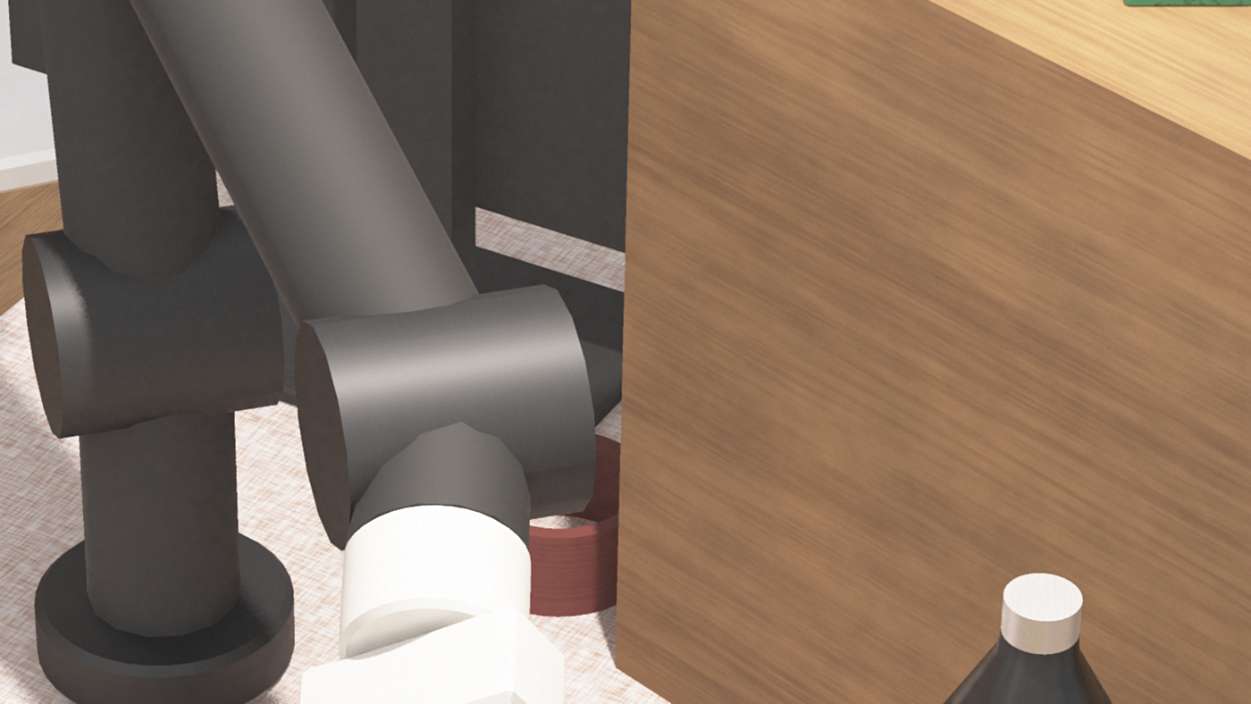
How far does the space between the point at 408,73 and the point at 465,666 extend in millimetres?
607

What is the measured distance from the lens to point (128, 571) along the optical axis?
2.16 meters

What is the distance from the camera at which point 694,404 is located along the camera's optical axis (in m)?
2.09

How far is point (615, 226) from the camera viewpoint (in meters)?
2.34

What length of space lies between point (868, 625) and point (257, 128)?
14.61 inches

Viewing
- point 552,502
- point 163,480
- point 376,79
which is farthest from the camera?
point 376,79

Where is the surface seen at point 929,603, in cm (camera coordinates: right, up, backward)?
(13.4, -11.0, -202.5)

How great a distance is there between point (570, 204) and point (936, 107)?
474 millimetres

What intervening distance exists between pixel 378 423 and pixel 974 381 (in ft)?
0.89

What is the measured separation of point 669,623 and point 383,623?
39.9 cm

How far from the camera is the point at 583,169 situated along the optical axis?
232.7 centimetres

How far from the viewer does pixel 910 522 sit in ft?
6.60

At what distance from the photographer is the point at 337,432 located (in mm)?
1837

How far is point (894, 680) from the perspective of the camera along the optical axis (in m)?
2.06

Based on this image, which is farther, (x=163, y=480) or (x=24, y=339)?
(x=24, y=339)

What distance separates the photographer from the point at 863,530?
2039 mm

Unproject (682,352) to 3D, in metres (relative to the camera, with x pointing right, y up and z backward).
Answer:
(0.026, 0.000, -2.084)

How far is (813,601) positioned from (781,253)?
17.6cm

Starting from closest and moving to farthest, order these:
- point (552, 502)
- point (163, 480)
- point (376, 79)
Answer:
point (552, 502)
point (163, 480)
point (376, 79)

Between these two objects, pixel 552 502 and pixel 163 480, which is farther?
pixel 163 480

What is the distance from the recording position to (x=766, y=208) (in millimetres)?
2000

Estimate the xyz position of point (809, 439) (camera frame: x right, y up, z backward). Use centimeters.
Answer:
(8.1, -3.9, -204.2)

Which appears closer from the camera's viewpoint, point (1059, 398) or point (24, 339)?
point (1059, 398)
